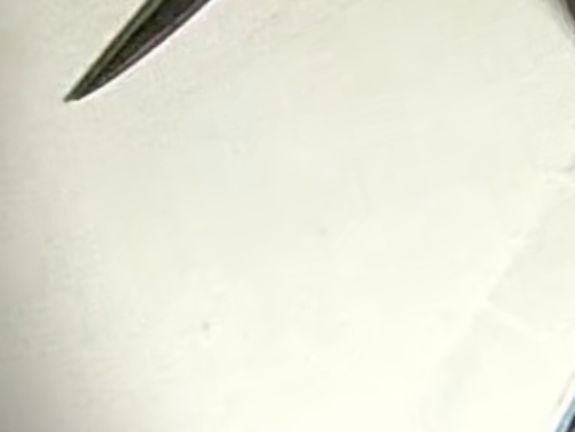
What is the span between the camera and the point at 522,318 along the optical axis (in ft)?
1.11

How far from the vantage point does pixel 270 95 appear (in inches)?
14.71

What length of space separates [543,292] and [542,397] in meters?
0.03

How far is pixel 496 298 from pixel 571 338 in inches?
1.03

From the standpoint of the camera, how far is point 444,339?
0.34m

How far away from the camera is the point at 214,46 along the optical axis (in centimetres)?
38.1

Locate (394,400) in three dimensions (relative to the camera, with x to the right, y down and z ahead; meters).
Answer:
(0.033, 0.056, 0.336)

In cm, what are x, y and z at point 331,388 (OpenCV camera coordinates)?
(1.4, 5.3, 33.8)

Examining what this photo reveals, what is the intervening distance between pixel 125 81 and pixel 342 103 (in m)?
0.08

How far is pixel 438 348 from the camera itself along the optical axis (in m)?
0.34

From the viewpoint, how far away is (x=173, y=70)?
14.91 inches

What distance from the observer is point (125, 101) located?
37.5 cm

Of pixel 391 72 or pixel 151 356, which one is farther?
pixel 391 72

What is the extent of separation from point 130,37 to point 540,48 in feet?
0.48

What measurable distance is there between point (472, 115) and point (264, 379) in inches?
4.47

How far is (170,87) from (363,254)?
9.1cm

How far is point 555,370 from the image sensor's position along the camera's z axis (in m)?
0.34

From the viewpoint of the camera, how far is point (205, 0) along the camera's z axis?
0.39 meters

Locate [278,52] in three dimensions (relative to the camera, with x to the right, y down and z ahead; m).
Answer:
(-0.003, -0.058, 0.379)
